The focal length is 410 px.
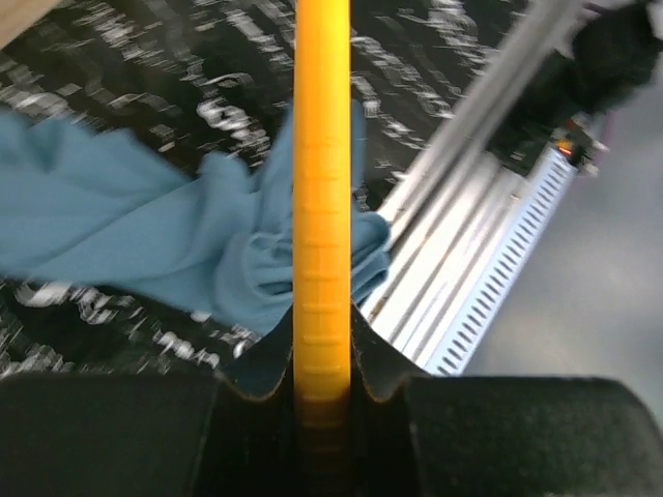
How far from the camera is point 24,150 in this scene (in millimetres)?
308

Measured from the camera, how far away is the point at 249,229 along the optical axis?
0.337 meters

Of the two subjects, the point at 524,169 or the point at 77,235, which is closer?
the point at 77,235

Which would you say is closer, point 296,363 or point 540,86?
point 296,363

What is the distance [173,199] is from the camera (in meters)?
0.332

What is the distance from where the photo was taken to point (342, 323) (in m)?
0.077

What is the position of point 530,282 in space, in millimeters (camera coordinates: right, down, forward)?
(230, 35, 466)

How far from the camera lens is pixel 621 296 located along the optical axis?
503mm

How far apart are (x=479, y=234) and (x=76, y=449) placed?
467 mm

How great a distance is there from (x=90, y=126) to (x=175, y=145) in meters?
0.072

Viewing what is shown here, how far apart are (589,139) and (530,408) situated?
0.622 meters

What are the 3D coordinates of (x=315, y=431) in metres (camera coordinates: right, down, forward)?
(-0.003, 0.035, 0.078)

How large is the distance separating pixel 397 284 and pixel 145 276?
9.32 inches

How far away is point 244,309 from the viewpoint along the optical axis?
0.320 meters

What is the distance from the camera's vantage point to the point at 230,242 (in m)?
0.311

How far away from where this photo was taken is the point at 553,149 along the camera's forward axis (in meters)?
0.518

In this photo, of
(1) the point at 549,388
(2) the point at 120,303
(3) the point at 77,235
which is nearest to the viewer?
(1) the point at 549,388
